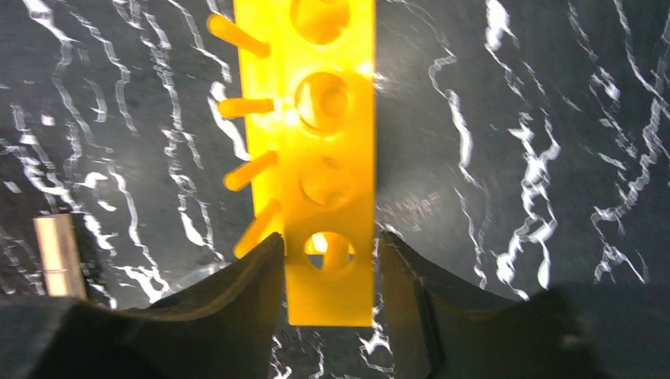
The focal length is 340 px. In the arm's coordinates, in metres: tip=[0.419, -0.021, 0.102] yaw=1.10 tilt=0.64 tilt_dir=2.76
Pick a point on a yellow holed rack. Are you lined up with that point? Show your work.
Yellow holed rack: at (306, 43)
Going straight down, the gripper lands at: (317, 233)
Offset right in the picture: about -0.002 m
Offset up in the picture: about 0.075 m
Picture right, in the arm's axes = (cos(yaw), sin(yaw)) = (cos(1.10), sin(1.10)) = (0.454, 0.891)
Picture up, in the arm's axes = (-sin(yaw), cos(yaw)) = (-0.891, 0.454)
Move = offset right * picture right + offset up * picture up = -0.002 * (0.454, 0.891) + 0.075 * (-0.891, 0.454) = (-0.068, 0.032) m
Goal = tip + move = (0.419, -0.021) + (-0.068, 0.032) = (0.351, 0.011) m
Distance to move = sqrt((-0.068)^2 + 0.032^2) = 0.075 m
Lined up (within 0.02 m)? 0.075 >= 0.02, so no
